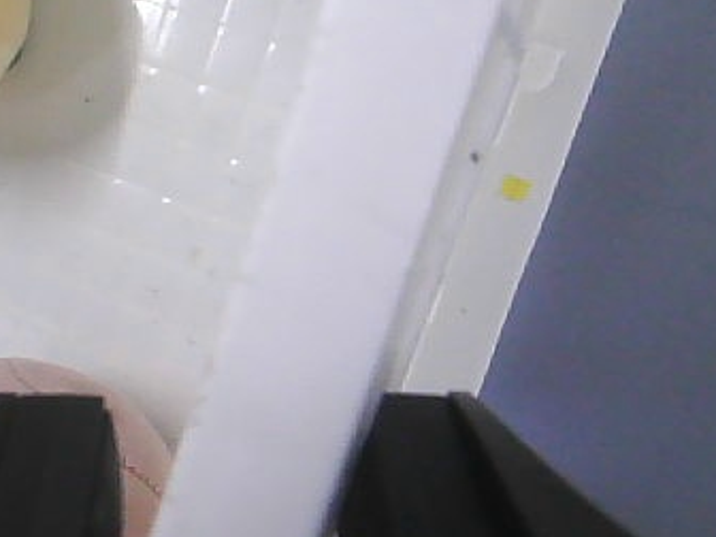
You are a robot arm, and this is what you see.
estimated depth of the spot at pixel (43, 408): 10 cm
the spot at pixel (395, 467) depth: 10 cm
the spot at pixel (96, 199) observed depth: 34 cm
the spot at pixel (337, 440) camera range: 9 cm
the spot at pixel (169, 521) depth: 9 cm
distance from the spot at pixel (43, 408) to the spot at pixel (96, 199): 25 cm
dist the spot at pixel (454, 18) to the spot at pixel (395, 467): 4 cm
